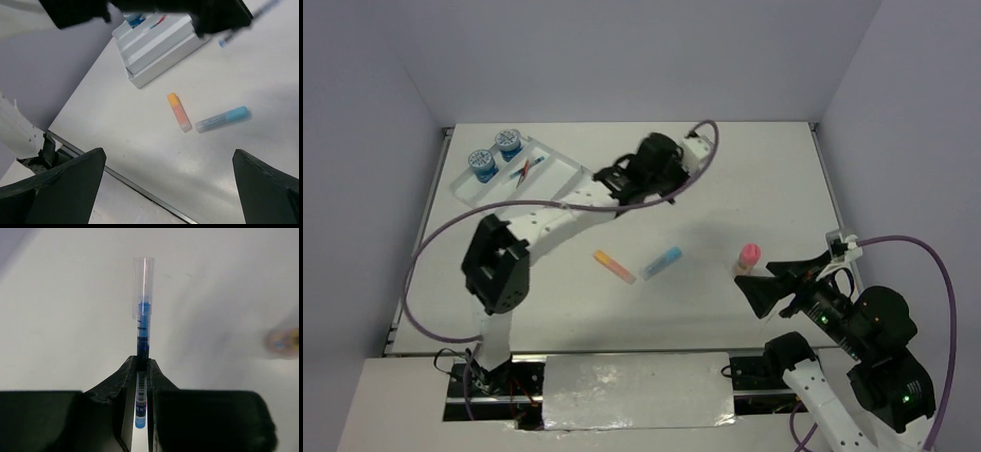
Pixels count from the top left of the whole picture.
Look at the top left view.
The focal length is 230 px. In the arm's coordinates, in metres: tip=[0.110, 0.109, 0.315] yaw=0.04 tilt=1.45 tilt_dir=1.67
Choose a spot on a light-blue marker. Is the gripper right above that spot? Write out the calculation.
Light-blue marker: pixel (223, 119)
Going straight down, the gripper lands at: (255, 221)
Gap right in the picture ≈ -0.028 m
Gap up in the picture ≈ 0.203 m
Picture right, in the arm's axes = (cos(yaw), sin(yaw)) = (cos(0.04), sin(0.04)) = (0.999, 0.040)
Picture up, in the arm's axes = (-sin(yaw), cos(yaw)) = (-0.040, 0.999)
Move = gap right × picture right + gap up × picture up = -0.028 × (0.999, 0.040) + 0.203 × (-0.040, 0.999) = (-0.036, 0.202) m
Goal = tip + move = (0.110, 0.109) + (-0.036, 0.202) = (0.074, 0.311) m
Distance to move = √((-0.036)² + 0.202²) = 0.205 m
Lined up (within 0.02 m)? 0.205 ≥ 0.02, so no
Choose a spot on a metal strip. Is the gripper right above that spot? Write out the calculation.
Metal strip: pixel (169, 208)
Going straight down, the gripper lands at: (255, 221)
Gap right in the picture ≈ -0.164 m
Gap up in the picture ≈ 0.036 m
Picture right, in the arm's axes = (cos(yaw), sin(yaw)) = (cos(0.04), sin(0.04)) = (0.999, 0.040)
Picture up, in the arm's axes = (-sin(yaw), cos(yaw)) = (-0.040, 0.999)
Move = gap right × picture right + gap up × picture up = -0.164 × (0.999, 0.040) + 0.036 × (-0.040, 0.999) = (-0.165, 0.029) m
Goal = tip + move = (0.110, 0.109) + (-0.165, 0.029) = (-0.055, 0.138) m
Distance to move = √((-0.165)² + 0.029²) = 0.168 m
Lined up (within 0.02 m)? 0.168 ≥ 0.02, so no
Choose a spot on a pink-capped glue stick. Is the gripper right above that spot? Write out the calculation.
Pink-capped glue stick: pixel (179, 112)
Going straight down, the gripper lands at: (255, 221)
Gap right in the picture ≈ -0.133 m
Gap up in the picture ≈ 0.255 m
Picture right, in the arm's axes = (cos(yaw), sin(yaw)) = (cos(0.04), sin(0.04)) = (0.999, 0.040)
Picture up, in the arm's axes = (-sin(yaw), cos(yaw)) = (-0.040, 0.999)
Move = gap right × picture right + gap up × picture up = -0.133 × (0.999, 0.040) + 0.255 × (-0.040, 0.999) = (-0.143, 0.249) m
Goal = tip + move = (0.110, 0.109) + (-0.143, 0.249) = (-0.033, 0.358) m
Distance to move = √((-0.143)² + 0.249²) = 0.287 m
Lined up (within 0.02 m)? 0.287 ≥ 0.02, so no
